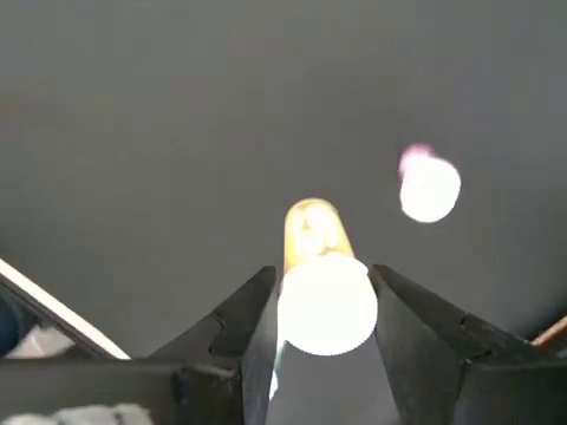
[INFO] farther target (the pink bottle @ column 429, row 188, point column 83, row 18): Point column 83, row 18
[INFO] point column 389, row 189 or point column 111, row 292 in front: Point column 389, row 189
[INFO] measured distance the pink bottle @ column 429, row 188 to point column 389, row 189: 65 mm
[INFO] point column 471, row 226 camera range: 256 mm
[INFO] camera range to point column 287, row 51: 244 mm
